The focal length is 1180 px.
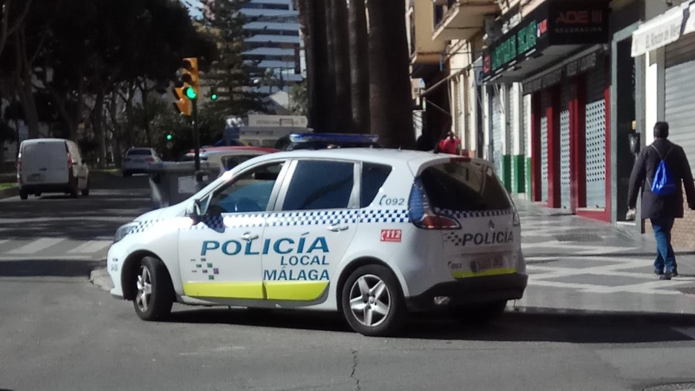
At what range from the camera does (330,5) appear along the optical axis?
80.3ft

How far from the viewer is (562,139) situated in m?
24.8

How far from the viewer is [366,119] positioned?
775 inches

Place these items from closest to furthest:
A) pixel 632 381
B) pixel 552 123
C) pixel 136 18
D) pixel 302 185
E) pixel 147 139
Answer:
pixel 632 381, pixel 302 185, pixel 552 123, pixel 136 18, pixel 147 139

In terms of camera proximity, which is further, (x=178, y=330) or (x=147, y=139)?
(x=147, y=139)

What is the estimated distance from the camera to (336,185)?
9.67m

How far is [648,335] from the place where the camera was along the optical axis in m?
9.44

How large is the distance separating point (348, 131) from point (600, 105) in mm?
4534

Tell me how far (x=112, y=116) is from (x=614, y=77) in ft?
190

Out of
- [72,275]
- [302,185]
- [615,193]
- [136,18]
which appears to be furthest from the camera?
[136,18]

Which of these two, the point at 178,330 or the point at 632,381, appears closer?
the point at 632,381

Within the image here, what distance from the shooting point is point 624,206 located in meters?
19.1

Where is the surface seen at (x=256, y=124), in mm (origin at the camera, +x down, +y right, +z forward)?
(-2174, -2807, 36344)

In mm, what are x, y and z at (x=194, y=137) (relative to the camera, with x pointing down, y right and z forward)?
(-916, -2415, 18688)

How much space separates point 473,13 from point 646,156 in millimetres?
17406

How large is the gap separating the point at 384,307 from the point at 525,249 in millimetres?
7224

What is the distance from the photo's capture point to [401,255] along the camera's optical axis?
9078 mm

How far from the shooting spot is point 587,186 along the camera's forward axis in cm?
2264

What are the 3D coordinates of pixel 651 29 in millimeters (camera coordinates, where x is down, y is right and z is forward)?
(-2189, 4008, 15555)

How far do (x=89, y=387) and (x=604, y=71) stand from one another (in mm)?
14594

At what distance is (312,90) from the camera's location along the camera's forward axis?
25.2 meters

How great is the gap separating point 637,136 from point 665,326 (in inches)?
313

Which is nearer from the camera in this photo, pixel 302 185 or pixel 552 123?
pixel 302 185
